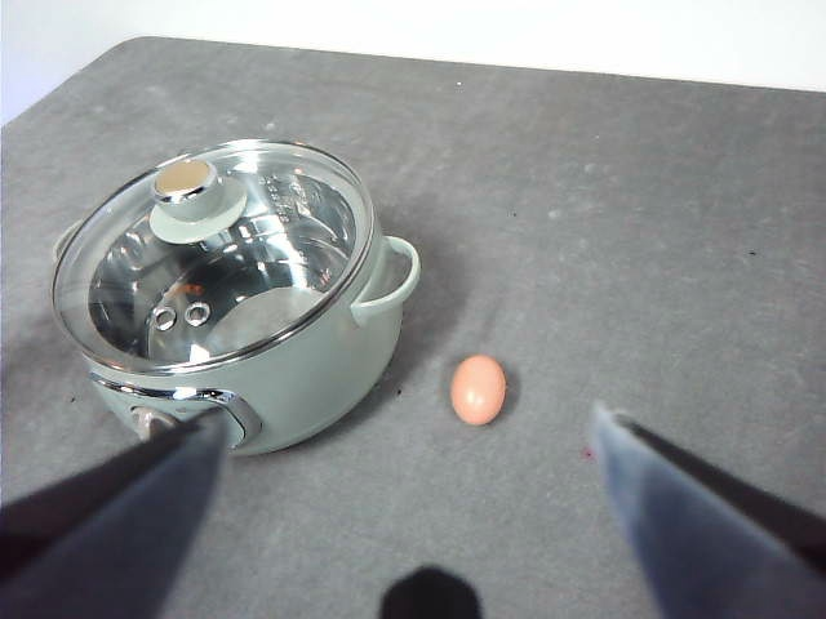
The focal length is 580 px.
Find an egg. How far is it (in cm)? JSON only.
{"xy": [478, 387], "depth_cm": 43.8}
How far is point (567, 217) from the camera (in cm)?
58.9
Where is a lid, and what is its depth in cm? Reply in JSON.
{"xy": [216, 254], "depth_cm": 50.4}
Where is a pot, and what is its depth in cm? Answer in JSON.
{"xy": [230, 284], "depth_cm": 52.4}
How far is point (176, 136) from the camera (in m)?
0.775
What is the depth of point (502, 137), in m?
0.685
